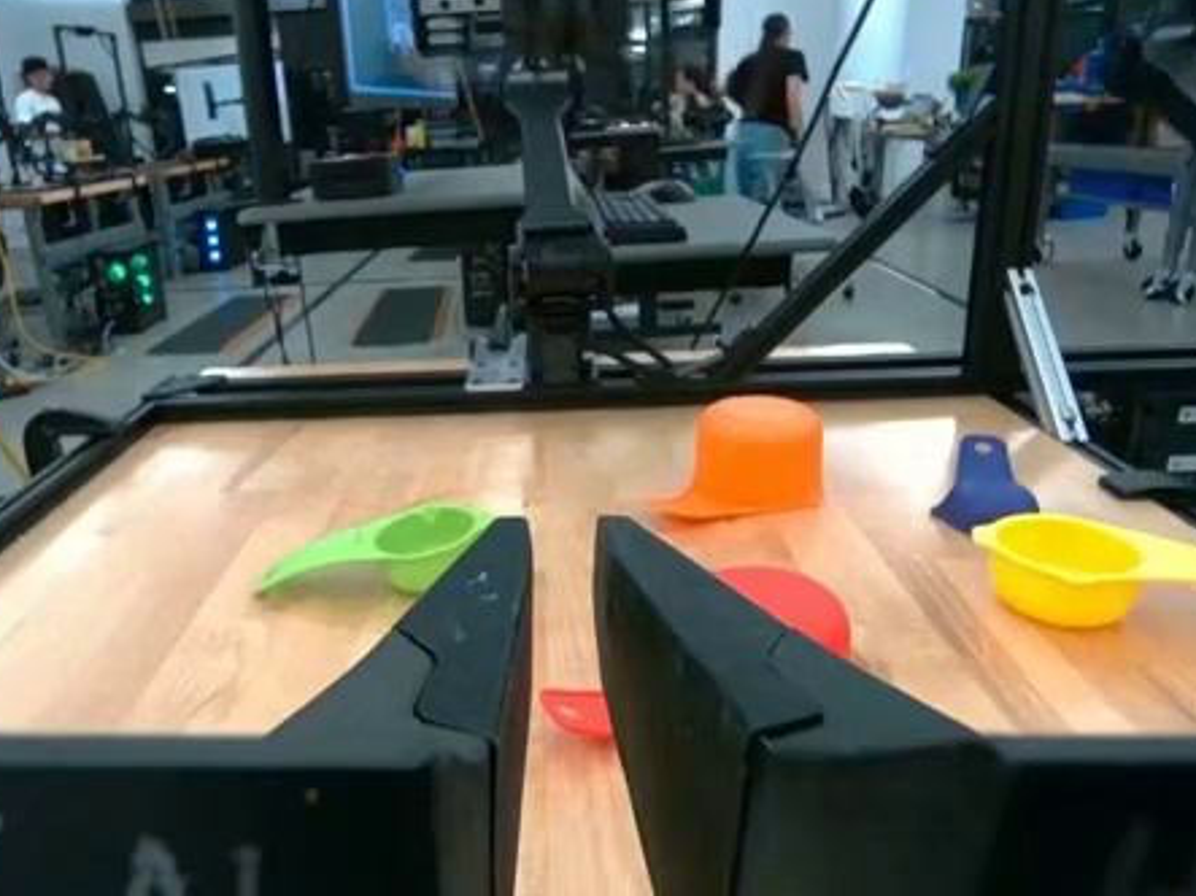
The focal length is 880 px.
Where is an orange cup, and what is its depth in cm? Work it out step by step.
Position in the image: (762, 435)
Endpoints: (737, 398), (737, 514)
Span in pixels = 514 - 398 = 116 px
Actual span ≈ 7.7 cm
Depth = focal length · actual span / span in pixels = 880 · 7.7 / 116 = 58.4 cm
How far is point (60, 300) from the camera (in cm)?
498.2
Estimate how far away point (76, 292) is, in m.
5.172
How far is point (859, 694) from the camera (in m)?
0.064
